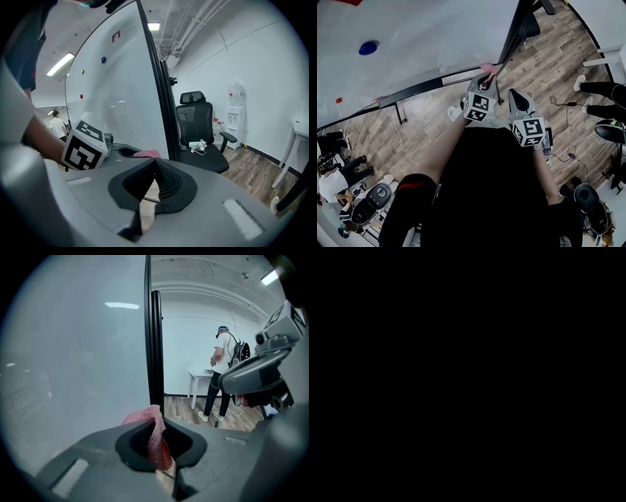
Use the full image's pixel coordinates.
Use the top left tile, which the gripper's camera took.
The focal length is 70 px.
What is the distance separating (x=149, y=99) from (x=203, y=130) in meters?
0.987

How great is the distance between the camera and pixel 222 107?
1.370 meters

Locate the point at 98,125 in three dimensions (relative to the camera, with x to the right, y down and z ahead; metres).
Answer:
(-0.315, 0.017, 0.337)

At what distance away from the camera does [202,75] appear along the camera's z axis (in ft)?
5.773

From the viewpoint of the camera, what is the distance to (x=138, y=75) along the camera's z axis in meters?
0.209

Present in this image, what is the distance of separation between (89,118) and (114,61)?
0.359 meters

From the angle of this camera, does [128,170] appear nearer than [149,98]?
Yes

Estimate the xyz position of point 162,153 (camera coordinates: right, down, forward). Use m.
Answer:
(0.025, 0.111, 0.248)

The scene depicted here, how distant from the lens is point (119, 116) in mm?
271

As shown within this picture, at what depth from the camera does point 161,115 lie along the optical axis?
0.714 feet

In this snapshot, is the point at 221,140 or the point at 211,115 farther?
the point at 221,140

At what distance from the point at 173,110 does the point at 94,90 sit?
39.6 centimetres

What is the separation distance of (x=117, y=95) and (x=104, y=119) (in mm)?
148

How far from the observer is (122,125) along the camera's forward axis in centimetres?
27.7

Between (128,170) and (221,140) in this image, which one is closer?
(128,170)

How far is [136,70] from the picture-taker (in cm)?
20.6

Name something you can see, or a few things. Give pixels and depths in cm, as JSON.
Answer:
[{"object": "black office chair", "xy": [198, 129], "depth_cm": 93.2}]

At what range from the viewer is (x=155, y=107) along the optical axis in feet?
0.716
